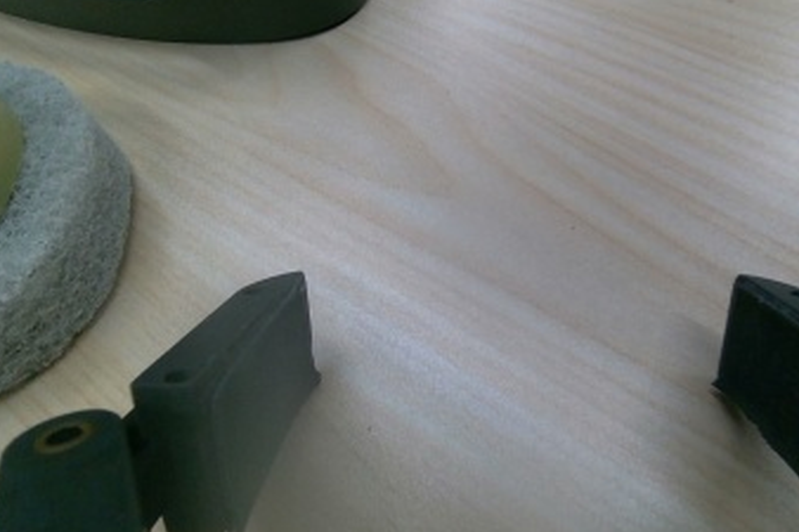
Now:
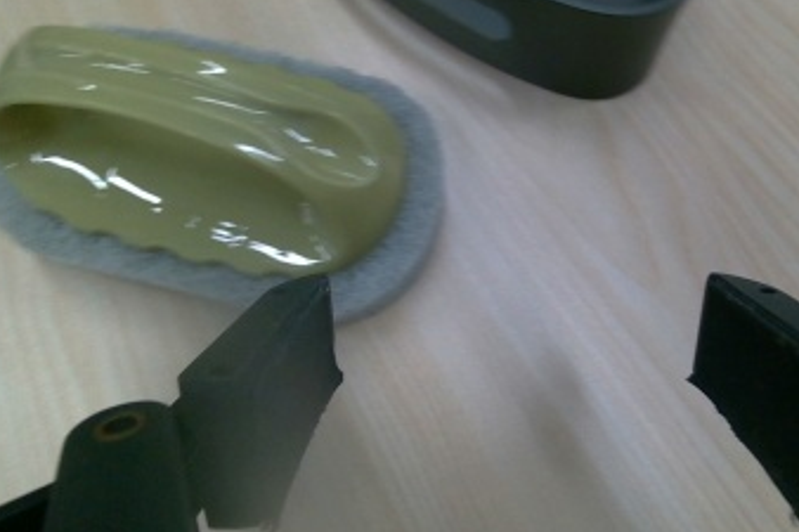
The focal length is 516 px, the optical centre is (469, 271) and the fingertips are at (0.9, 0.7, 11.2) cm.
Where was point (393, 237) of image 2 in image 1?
[7, 228]
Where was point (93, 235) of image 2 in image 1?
out of view
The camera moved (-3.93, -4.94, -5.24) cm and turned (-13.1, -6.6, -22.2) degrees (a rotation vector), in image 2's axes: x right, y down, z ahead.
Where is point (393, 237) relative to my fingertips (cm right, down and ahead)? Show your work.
In image 1: (7, 228)
Lens distortion: small
With the camera's turn undone = (7, 228) rotated by (13.1, 6.6, 22.2) degrees = (142, -46)
Disparity in y = -46 - 237 = -283 px
Pixels from centre = -46 - 271 = -317 px
Depth = (focal length * move down - pixels from centre * move ahead) / disparity = (516 * (-4.94) - (-317) * (-5.24)) / (-283) = (-2549.04 - 1661.08) / (-283) = -4210.12 / (-283) = 14.9 cm
Right of the camera = (x - centre x) * depth / focal length = (393 - 469) * 14.9 / 516 = -2.2 cm
Down from the camera = (y - centre y) * depth / focal length = (237 - 271) * 14.9 / 516 = -1.0 cm
Offset = (right, down, depth) - fingertips = (-2.2, -1.0, 14.9) - (0.9, 0.7, 11.2) = (-3.1, -1.7, 3.7) cm
Between the fingers? no
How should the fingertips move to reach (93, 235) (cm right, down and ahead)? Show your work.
In image 1: out of view, so can't triangulate
Estimated depth ≈ 14.4 cm
Right of the camera = (x - centre x) * depth / focal length = (93 - 469) * 14.4 / 516 = -10.5 cm
Down from the camera = (y - centre y) * depth / focal length = (235 - 271) * 14.4 / 516 = -1.0 cm
Offset = (right, down, depth) - fingertips = (-10.5, -1.0, 14.4) - (0.9, 0.7, 11.2) = (-11.4, -1.7, 3.2) cm
Between the fingers? no
